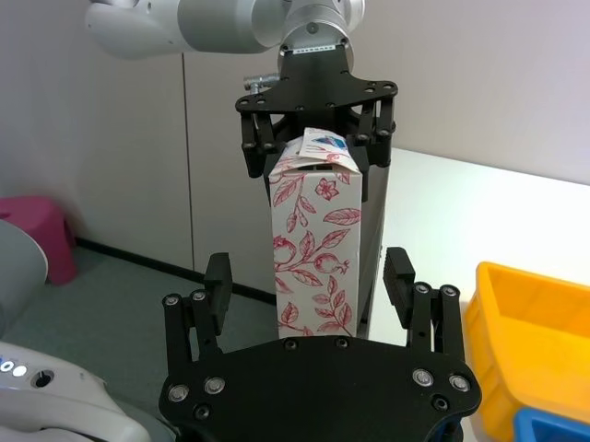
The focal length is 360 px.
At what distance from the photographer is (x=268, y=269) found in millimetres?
1158

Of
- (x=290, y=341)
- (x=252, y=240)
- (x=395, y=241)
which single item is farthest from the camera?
(x=252, y=240)

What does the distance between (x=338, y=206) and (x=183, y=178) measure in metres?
0.98

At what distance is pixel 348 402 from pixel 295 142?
11.9cm

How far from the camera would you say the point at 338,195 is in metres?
0.14

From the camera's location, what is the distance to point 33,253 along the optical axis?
0.41 m

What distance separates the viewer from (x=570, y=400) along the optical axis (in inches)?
13.49

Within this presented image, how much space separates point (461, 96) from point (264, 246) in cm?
66.4

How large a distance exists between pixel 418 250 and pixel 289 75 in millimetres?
381

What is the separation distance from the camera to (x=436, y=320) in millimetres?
148

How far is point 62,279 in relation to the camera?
122.4 centimetres

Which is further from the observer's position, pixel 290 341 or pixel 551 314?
pixel 551 314

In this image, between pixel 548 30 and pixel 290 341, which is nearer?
pixel 290 341

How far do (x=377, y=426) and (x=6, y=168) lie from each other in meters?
1.55

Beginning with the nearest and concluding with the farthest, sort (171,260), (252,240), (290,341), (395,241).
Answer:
(290,341)
(395,241)
(252,240)
(171,260)

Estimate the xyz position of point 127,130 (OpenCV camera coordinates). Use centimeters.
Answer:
(-47.6, -25.1, 101.4)

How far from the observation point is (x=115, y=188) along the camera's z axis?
3.775ft

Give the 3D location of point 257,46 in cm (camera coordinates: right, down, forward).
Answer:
(-4.3, -19.2, 39.9)

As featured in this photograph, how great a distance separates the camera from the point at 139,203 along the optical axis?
1.16m

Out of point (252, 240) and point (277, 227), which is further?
point (252, 240)

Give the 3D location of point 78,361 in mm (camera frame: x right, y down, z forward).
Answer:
(-616, 403, 1014)

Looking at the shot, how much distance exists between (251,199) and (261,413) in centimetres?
94.4

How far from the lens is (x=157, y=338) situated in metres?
1.08
